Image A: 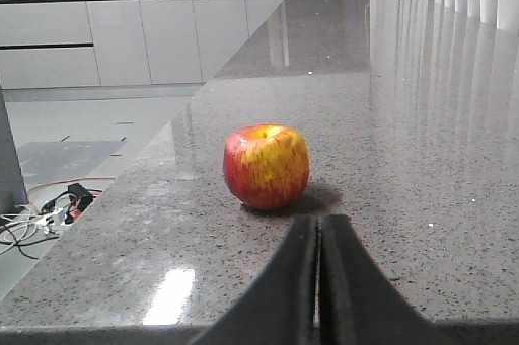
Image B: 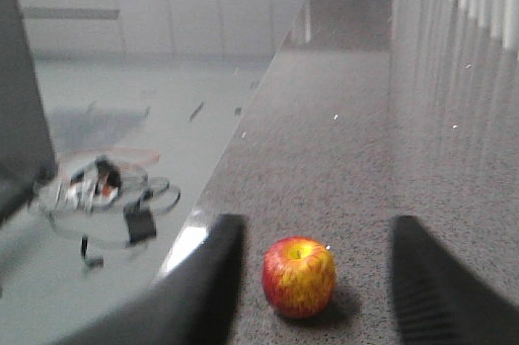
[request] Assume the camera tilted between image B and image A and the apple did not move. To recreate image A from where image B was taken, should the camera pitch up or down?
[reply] Down.
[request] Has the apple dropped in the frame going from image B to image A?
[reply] No.
